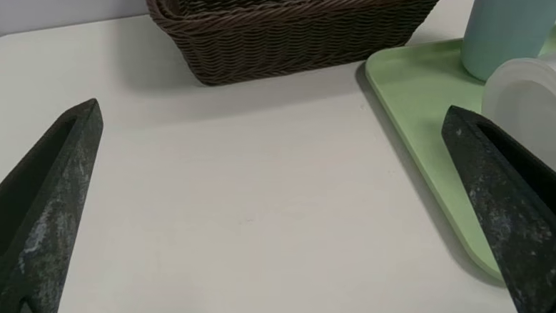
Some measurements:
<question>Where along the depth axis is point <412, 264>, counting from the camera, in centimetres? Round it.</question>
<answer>34 cm</answer>
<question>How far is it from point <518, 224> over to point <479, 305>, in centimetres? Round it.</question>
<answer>25 cm</answer>
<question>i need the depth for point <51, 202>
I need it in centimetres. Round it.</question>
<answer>8 cm</answer>
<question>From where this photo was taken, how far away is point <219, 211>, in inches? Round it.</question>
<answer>14 in</answer>
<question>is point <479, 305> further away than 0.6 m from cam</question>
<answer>nope</answer>
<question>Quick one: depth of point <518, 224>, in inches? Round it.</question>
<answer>4 in</answer>
